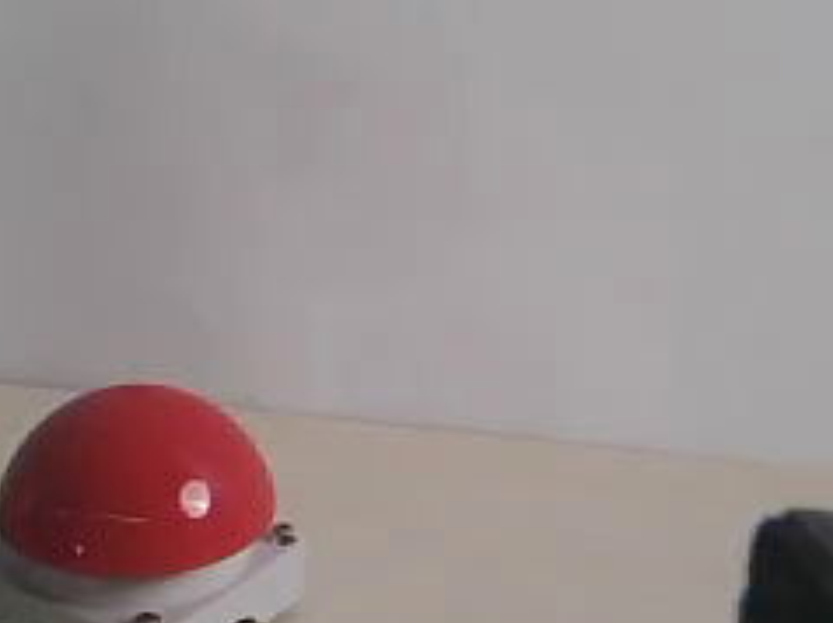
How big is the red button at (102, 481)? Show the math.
True span ≈ 8.5 cm
Endpoints: (1, 481), (271, 481)
Span in the image = 271 - 1 = 270 px
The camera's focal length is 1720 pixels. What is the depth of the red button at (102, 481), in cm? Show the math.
Distance = focal length · true span / span in the image = 1720 · 8.5 / 270 = 54.1 cm
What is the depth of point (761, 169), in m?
0.66
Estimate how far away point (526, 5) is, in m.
0.66
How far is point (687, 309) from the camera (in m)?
0.68
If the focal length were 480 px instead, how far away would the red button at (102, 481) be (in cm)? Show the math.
Distance = focal length · true span / span in the image = 480 · 8.5 / 270 = 15.1 cm
